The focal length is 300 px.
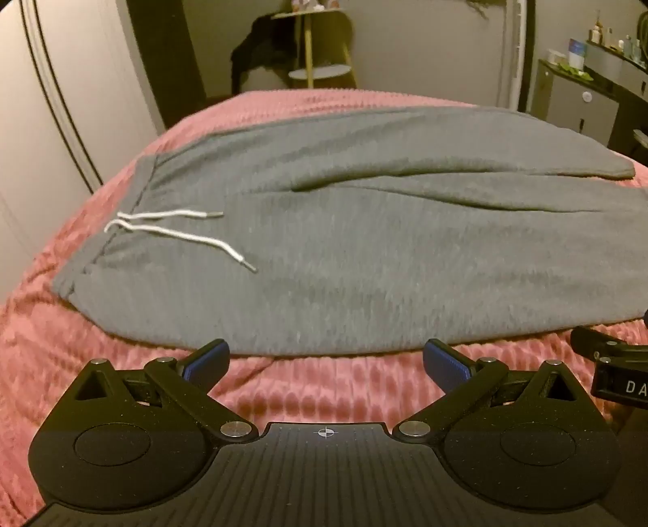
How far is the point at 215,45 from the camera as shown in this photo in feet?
5.961

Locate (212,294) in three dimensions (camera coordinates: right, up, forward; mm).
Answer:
(-120, -30, 312)

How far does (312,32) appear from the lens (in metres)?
1.504

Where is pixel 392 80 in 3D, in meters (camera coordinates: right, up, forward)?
(0.448, 1.226, 1.670)

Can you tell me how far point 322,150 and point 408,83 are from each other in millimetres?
1657

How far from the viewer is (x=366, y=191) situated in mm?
395

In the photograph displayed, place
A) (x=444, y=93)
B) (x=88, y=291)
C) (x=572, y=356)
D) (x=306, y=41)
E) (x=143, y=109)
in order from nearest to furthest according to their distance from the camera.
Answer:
(x=572, y=356) → (x=88, y=291) → (x=143, y=109) → (x=306, y=41) → (x=444, y=93)

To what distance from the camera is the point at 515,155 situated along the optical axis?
42.7 centimetres

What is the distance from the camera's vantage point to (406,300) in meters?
0.283

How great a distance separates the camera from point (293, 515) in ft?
0.125

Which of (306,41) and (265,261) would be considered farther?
(306,41)

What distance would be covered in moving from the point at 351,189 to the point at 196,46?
8.252 ft

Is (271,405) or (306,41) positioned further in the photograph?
(306,41)

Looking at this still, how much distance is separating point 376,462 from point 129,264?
39.8cm

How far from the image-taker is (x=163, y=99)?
2.197 m

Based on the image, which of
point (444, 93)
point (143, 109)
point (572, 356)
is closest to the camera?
point (572, 356)

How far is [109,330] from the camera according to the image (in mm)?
272

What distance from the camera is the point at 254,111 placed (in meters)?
0.629

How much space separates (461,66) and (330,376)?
77.41 inches

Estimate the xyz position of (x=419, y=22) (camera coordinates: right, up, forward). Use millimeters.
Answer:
(579, 1480, 1304)

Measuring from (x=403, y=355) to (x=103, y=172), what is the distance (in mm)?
1404

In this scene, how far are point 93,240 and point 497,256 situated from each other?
558mm

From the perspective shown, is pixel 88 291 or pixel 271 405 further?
pixel 88 291
